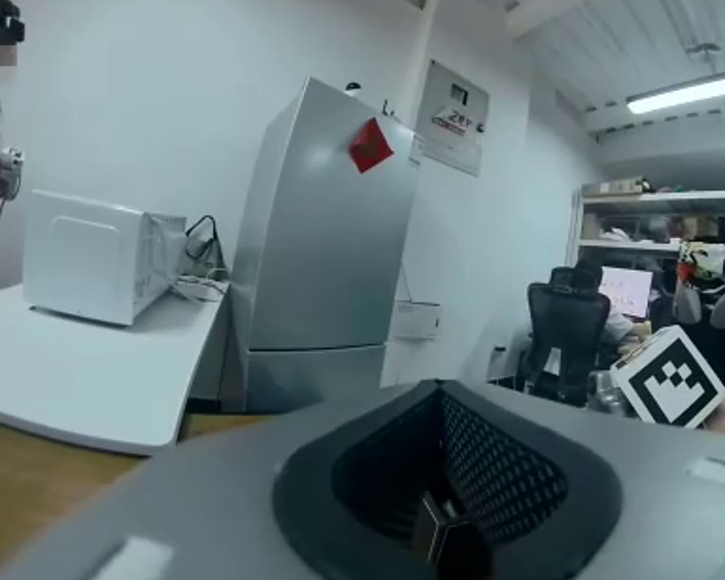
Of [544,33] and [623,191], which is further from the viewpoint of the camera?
[623,191]

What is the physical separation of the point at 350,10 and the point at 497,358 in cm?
276.7

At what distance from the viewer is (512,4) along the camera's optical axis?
1.242 metres

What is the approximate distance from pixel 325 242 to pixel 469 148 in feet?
3.794

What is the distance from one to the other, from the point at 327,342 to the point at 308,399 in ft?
0.733

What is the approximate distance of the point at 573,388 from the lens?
4.121 ft

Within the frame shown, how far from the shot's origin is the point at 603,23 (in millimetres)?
1017

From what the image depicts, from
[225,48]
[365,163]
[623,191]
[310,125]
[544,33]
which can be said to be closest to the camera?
[310,125]

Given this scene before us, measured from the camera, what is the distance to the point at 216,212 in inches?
54.47

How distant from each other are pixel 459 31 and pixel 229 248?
1903 millimetres

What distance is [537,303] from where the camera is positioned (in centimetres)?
155.0

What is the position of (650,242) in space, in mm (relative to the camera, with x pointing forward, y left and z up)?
(1601, -2393, 324)

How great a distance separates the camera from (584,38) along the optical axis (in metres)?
1.239

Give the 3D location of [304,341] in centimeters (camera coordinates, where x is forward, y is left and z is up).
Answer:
(97.8, 19.2, -16.9)

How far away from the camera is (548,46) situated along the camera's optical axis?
1.493 meters

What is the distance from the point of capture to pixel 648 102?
114.1cm

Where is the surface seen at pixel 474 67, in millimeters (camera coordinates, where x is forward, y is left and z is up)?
(1388, -652, 1433)

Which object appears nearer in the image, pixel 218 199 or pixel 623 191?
pixel 218 199

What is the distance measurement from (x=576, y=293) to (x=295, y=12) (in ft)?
7.523

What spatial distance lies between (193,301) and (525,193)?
2348 millimetres

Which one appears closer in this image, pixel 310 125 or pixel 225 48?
pixel 310 125

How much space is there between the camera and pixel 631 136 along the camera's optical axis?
2013mm

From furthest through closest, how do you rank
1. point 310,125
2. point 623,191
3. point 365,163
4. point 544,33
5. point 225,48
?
point 623,191, point 544,33, point 225,48, point 365,163, point 310,125
